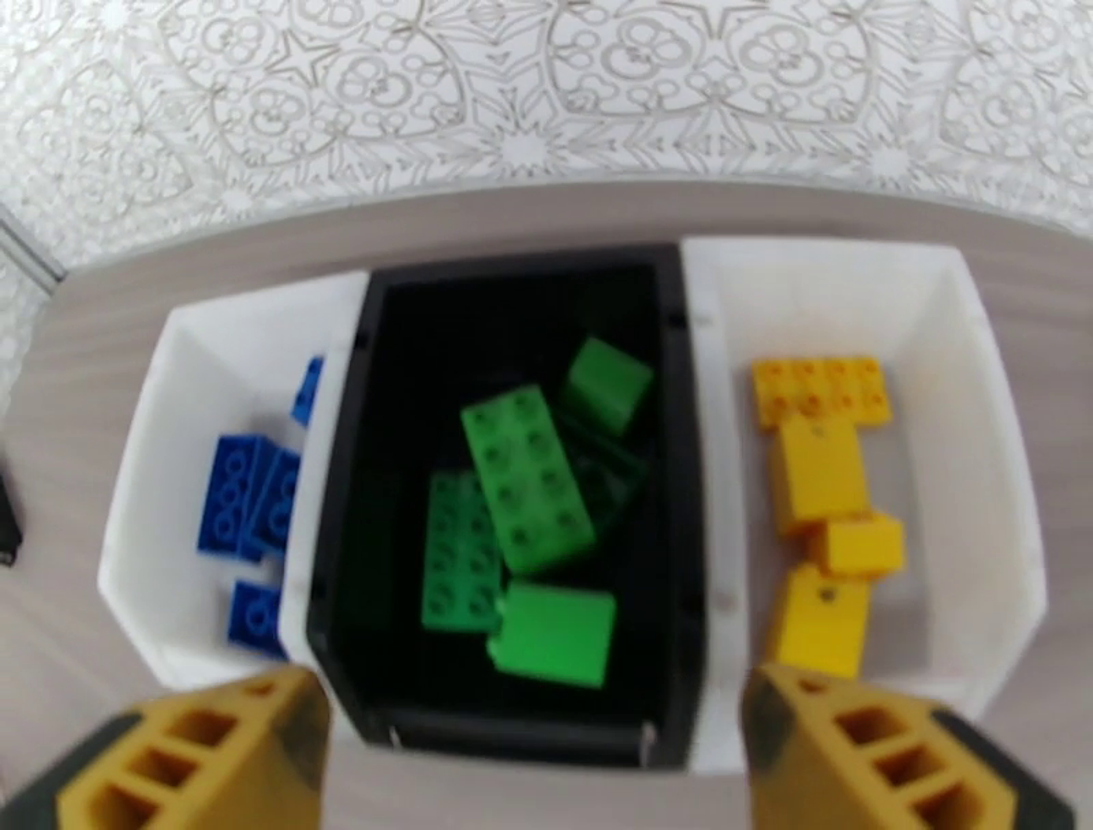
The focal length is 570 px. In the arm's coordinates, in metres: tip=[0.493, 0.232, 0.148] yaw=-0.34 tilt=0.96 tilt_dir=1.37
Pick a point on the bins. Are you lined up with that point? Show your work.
Bins: at (987, 410)
Spot straight below the gripper: (613, 691)
Offset right in the picture ≈ 0.146 m
Offset up in the picture ≈ 0.074 m
Picture right, in the arm's axes = (cos(yaw), sin(yaw)) = (cos(-0.34), sin(-0.34)) = (0.943, -0.333)
Picture up, in the arm's axes = (-sin(yaw), cos(yaw)) = (0.333, 0.943)
Move = offset right × picture right + offset up × picture up = 0.146 × (0.943, -0.333) + 0.074 × (0.333, 0.943) = (0.162, 0.021) m
Target = tip + move = (0.493, 0.232) + (0.162, 0.021) = (0.655, 0.253) m
Length of the move = √(0.162² + 0.021²) = 0.163 m
Lined up (within 0.02 m)? 0.163 ≥ 0.02, so no
